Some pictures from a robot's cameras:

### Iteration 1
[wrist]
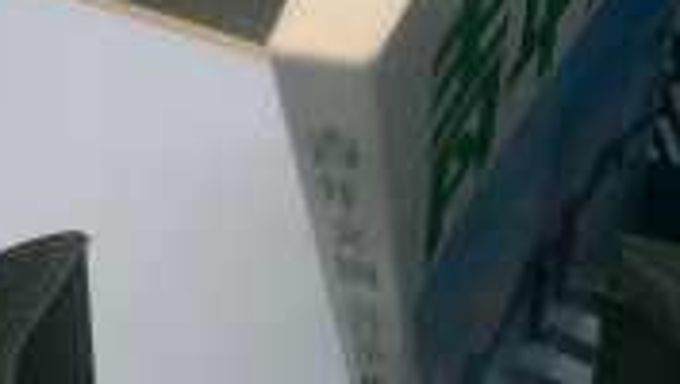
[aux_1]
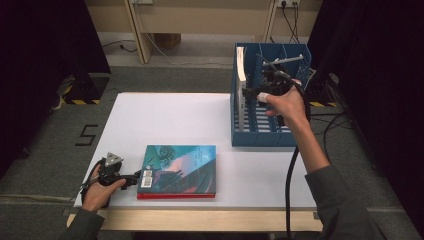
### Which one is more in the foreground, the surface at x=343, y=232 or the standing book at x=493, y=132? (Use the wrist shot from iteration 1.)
The surface at x=343, y=232

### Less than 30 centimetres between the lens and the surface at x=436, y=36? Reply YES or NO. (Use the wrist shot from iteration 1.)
YES


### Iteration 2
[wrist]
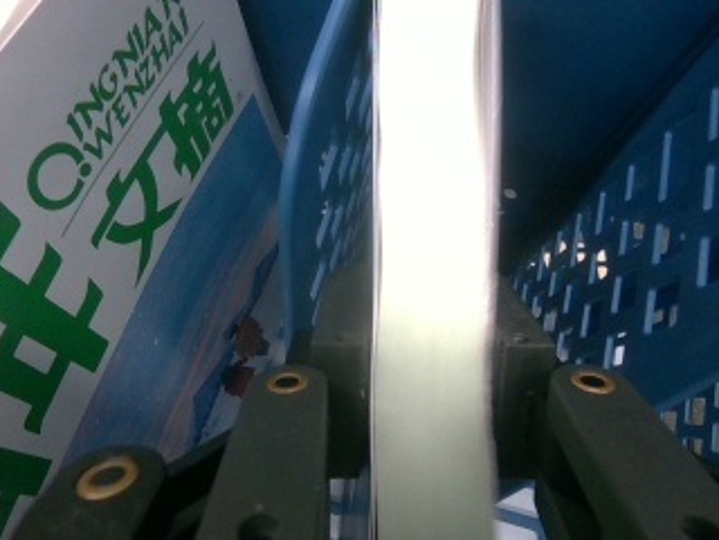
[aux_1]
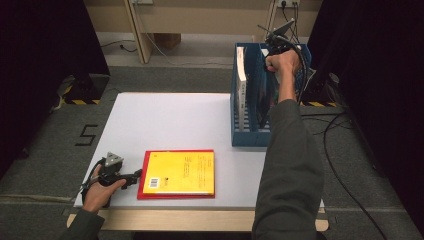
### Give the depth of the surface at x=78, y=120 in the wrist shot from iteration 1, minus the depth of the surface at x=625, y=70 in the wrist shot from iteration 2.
33.5 centimetres

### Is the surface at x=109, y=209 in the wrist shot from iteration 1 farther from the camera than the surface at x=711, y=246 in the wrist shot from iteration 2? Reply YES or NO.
YES

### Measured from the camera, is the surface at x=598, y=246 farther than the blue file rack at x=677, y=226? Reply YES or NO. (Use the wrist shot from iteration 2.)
YES

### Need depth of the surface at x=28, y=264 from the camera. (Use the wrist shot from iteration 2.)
10.7 centimetres

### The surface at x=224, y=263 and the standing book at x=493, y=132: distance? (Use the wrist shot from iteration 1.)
24.4 centimetres

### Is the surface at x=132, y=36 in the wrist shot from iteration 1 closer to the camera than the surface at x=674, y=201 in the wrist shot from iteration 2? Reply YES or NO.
NO

